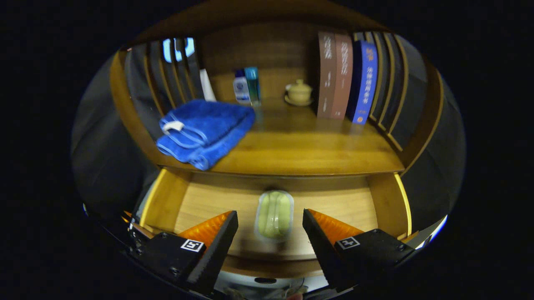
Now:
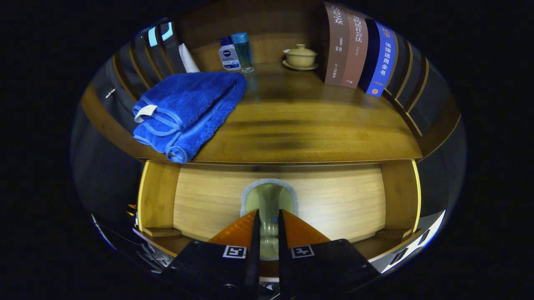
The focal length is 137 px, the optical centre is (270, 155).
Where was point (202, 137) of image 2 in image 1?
[220, 153]
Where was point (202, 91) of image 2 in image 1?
[222, 118]
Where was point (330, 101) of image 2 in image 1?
[320, 131]
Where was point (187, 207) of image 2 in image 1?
[191, 215]
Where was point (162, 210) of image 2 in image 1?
[167, 214]
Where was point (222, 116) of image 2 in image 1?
[235, 140]
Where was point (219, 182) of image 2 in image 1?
[224, 196]
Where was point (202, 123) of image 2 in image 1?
[220, 142]
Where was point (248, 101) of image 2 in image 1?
[256, 130]
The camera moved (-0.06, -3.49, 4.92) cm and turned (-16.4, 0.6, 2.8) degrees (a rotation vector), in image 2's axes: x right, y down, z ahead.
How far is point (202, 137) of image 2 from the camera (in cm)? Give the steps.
Same point in image 1: (220, 153)
Lens distortion: too large to triangulate
Depth by eye ≈ 15.9 cm
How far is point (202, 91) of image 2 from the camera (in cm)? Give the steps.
Same point in image 1: (222, 118)
Lens distortion: too large to triangulate
Depth by eye ≈ 15.1 cm
